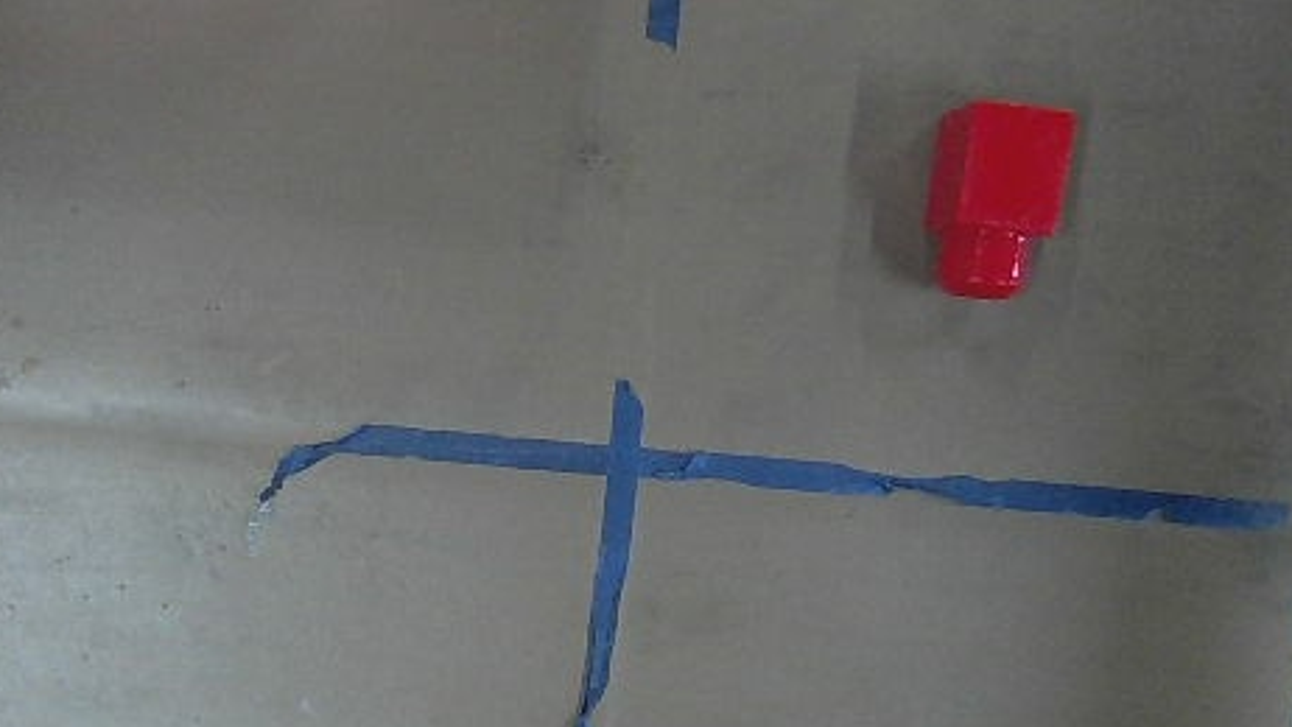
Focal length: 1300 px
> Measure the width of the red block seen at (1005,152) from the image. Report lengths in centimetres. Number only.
3.7
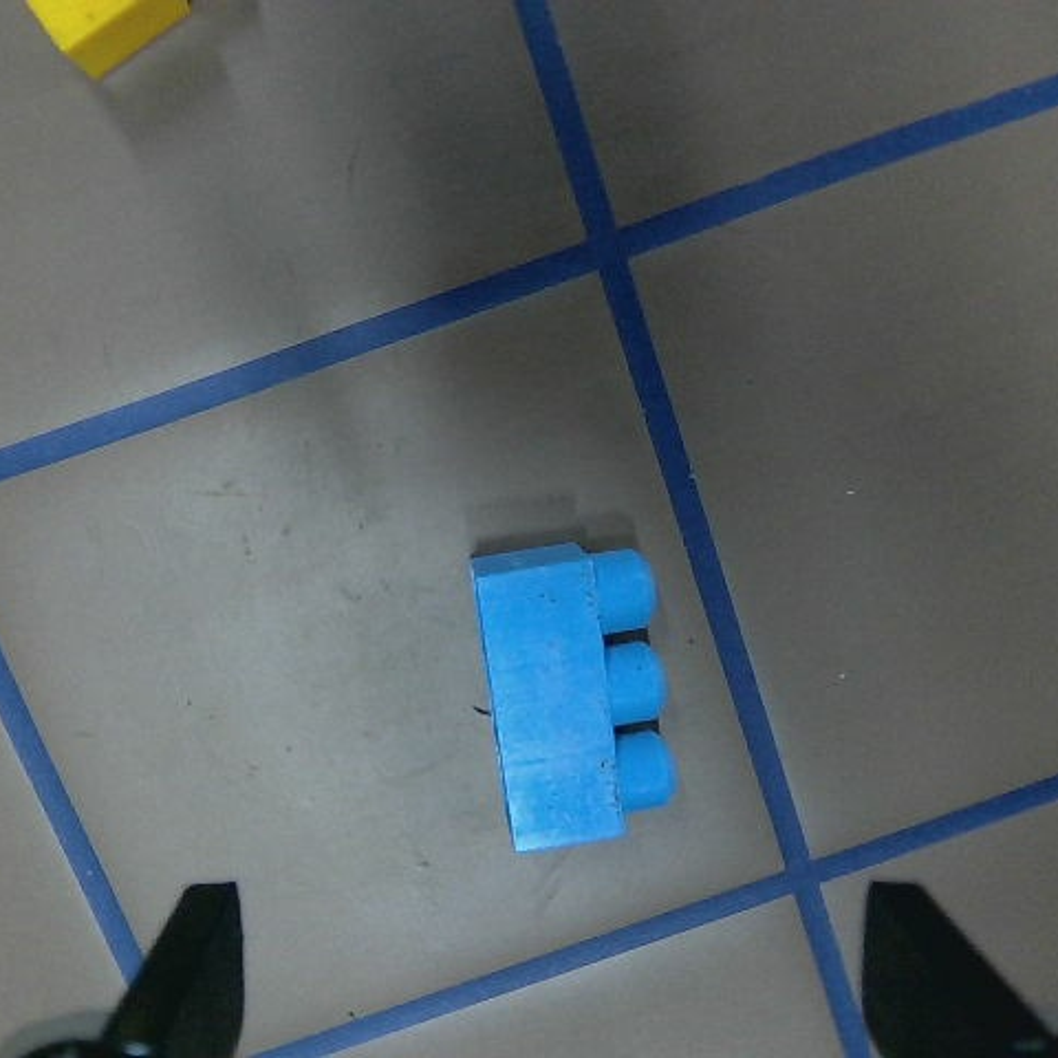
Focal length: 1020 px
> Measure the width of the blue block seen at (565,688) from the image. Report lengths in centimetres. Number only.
5.6
